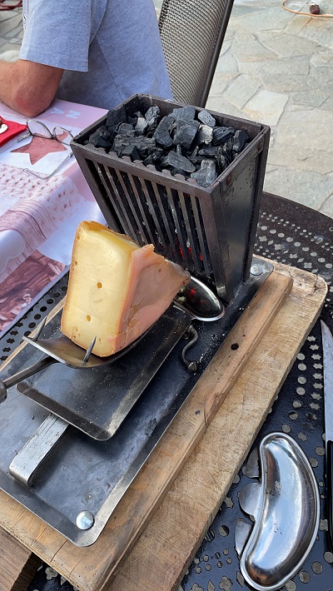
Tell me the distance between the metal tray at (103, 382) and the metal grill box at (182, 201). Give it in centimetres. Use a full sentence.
The segment joining the metal tray at (103, 382) and the metal grill box at (182, 201) has a length of 20.7 cm.
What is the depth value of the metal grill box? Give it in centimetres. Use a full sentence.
The metal grill box lies at roughly 62.2 cm from the camera.
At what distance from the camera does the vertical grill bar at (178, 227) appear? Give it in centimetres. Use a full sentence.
From the lens, the vertical grill bar at (178, 227) is about 67.1 cm away.
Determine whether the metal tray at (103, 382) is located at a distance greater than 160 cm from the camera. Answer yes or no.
No.
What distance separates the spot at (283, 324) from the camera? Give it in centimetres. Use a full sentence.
The distance from the camera to the spot at (283, 324) comes out to 77.1 cm.
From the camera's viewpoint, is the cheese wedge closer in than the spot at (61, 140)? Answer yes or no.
Yes.
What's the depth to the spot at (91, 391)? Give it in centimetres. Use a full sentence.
Relative to the camera, the spot at (91, 391) sits at a depth of 65.8 cm.
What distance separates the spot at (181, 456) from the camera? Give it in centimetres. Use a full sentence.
The z-distance from the camera to the spot at (181, 456) is 65.5 cm.
